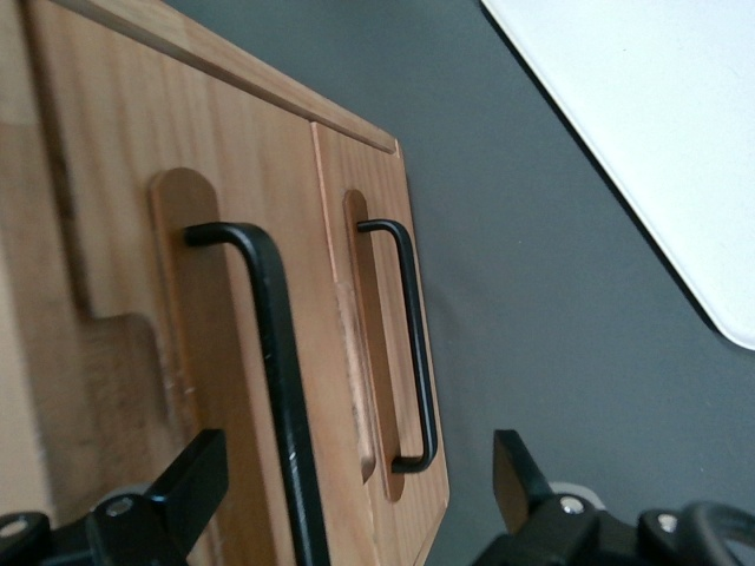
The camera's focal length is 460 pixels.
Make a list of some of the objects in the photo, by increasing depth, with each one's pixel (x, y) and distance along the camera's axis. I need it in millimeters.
wooden cabinet: [115, 357], 130 mm
white board: [661, 92], 335 mm

